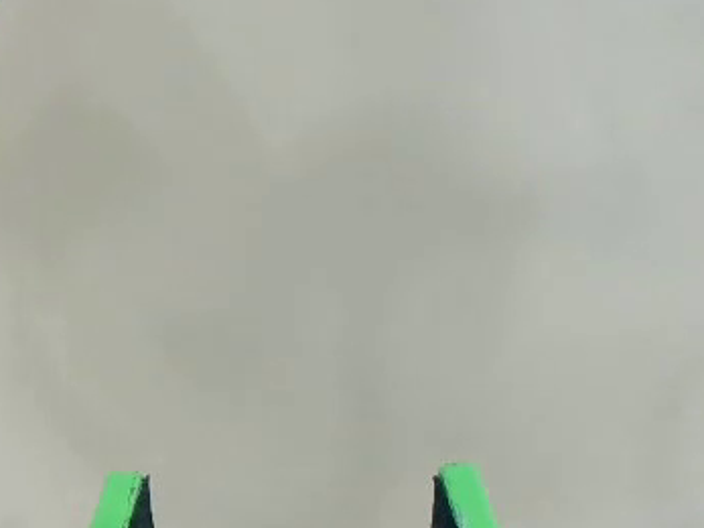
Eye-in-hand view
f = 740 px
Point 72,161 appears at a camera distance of 0.436m.
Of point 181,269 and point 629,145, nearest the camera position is point 181,269.
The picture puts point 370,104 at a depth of 0.467m.
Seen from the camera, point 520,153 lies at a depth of 0.458m.
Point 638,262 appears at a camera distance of 0.429m.
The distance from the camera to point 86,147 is 0.442m.
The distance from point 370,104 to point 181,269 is 0.162m.
